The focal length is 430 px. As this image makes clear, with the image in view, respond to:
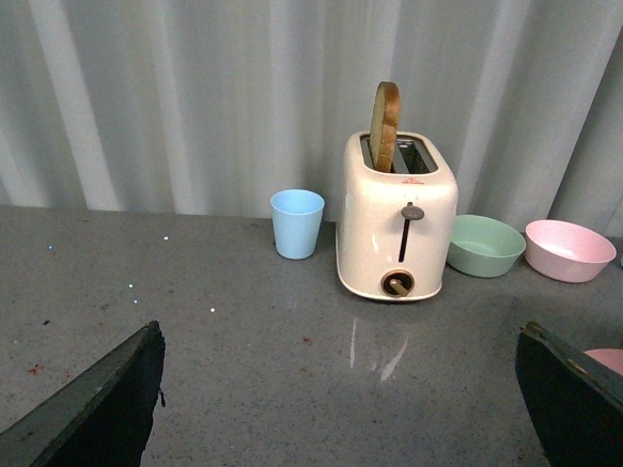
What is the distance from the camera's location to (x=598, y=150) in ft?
2.180

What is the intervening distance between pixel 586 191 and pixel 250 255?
548mm

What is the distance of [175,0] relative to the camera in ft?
1.862

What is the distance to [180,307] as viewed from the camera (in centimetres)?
52.4

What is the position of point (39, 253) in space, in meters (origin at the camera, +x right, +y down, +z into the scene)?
(-0.401, 0.030, 0.612)

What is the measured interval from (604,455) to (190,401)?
39.2cm

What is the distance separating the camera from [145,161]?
713 mm

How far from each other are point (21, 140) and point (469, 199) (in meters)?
0.744

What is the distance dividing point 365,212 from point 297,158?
0.232m

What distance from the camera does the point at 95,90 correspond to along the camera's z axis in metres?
0.629

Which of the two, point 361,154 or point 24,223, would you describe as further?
point 24,223

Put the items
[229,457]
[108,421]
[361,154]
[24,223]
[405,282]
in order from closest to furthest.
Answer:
[108,421]
[229,457]
[405,282]
[361,154]
[24,223]

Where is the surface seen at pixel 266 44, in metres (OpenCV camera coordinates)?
(-0.062, -0.261, 0.593)

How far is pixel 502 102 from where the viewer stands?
25.57 inches

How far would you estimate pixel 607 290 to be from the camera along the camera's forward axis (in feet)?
1.986

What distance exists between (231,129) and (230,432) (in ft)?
1.513

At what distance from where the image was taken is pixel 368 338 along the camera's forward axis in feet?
1.625

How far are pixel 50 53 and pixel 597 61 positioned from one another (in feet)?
2.457

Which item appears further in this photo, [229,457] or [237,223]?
[237,223]

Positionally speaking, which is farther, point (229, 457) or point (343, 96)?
point (343, 96)

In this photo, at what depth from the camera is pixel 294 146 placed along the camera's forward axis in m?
0.677

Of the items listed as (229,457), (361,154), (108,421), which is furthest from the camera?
(361,154)

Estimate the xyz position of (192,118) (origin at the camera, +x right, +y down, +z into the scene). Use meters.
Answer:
(-0.181, -0.176, 0.650)
